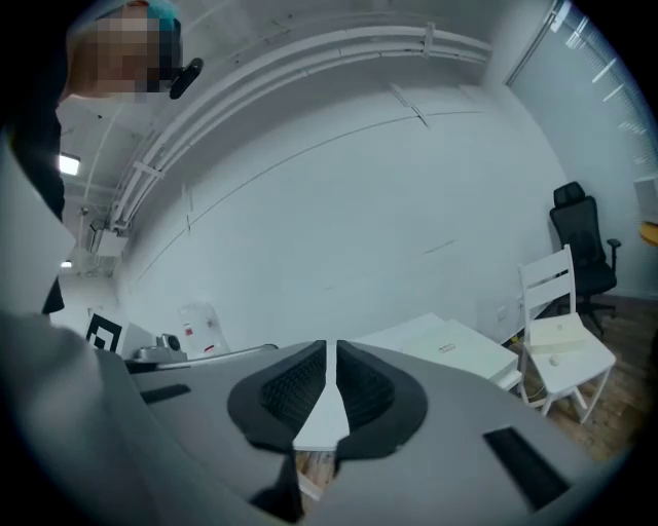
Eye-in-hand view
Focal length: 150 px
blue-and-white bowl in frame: no
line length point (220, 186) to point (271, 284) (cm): 106.6
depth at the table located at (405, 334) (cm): 68.2
